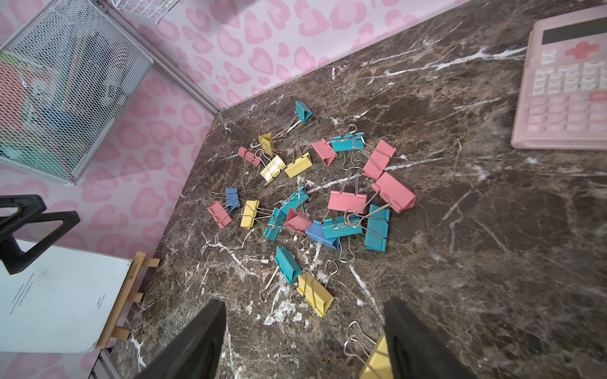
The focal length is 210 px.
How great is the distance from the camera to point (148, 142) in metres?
0.637

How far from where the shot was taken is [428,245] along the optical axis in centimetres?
24.0

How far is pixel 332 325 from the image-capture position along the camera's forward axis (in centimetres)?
26.1

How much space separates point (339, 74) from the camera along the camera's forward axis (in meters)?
0.458

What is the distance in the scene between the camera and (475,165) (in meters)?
0.245

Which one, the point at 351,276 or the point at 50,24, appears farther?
the point at 50,24

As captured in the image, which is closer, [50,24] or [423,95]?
[423,95]

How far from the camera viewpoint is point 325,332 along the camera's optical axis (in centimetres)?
26.3

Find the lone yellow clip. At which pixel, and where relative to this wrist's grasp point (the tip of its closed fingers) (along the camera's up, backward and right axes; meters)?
(377,357), offset (-0.103, -0.113, 0.075)

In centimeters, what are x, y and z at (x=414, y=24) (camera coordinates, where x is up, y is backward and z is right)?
(29.2, -40.0, 21.5)

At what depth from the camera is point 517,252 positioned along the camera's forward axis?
198 mm

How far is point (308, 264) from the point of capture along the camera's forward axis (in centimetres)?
31.6

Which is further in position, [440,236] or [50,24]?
[50,24]

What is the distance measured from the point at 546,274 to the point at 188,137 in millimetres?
844

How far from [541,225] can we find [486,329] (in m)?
0.103

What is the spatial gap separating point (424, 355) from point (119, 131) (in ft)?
2.534

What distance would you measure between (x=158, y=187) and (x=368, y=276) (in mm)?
660

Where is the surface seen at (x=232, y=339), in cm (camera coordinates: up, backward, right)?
(-22.0, -33.5, -10.9)
